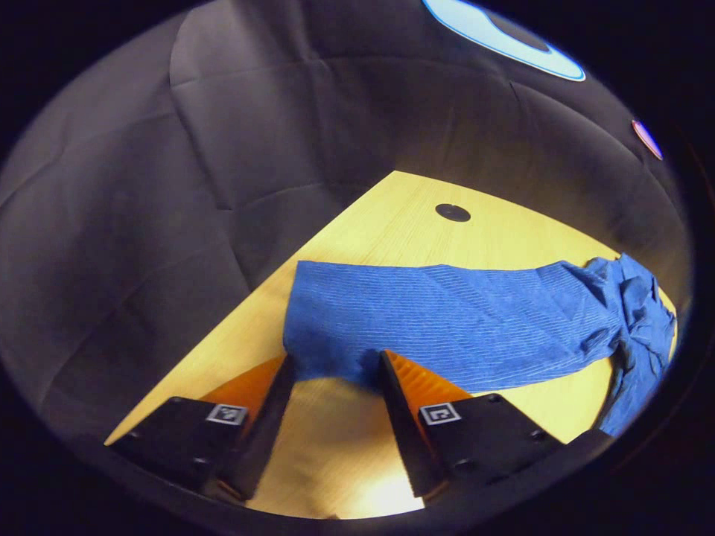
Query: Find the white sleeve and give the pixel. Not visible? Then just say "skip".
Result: skip
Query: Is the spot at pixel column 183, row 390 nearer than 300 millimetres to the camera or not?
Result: yes
